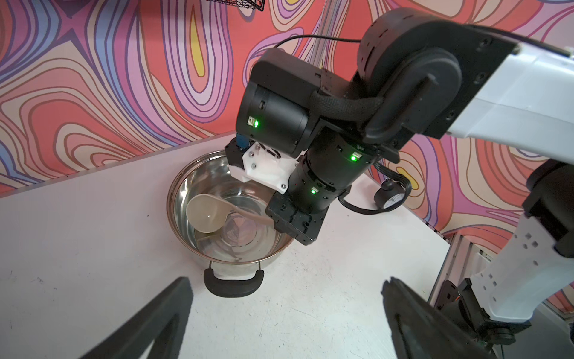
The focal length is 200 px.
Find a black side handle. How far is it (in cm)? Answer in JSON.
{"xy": [232, 288], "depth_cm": 28.0}
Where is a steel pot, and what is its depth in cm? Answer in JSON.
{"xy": [242, 248], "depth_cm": 44.3}
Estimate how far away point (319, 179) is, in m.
0.198
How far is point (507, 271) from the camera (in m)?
0.278
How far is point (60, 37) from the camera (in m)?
0.360
